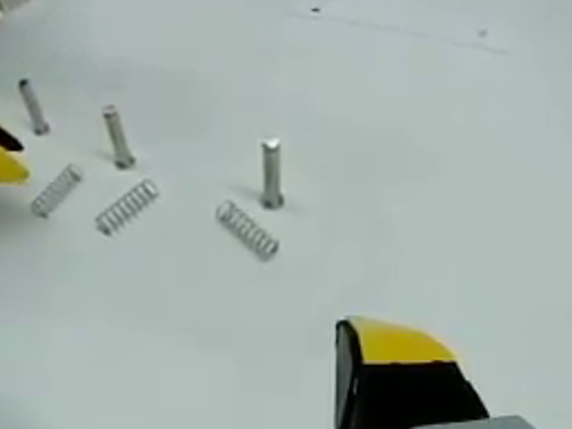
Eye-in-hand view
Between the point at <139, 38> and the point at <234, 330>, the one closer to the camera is the point at <234, 330>.
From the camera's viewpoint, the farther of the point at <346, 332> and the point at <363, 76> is the point at <363, 76>.
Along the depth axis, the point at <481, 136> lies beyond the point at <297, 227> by 6.2 cm.
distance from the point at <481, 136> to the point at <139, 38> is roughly 41.2 cm
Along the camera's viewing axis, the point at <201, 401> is 25.3 cm out.
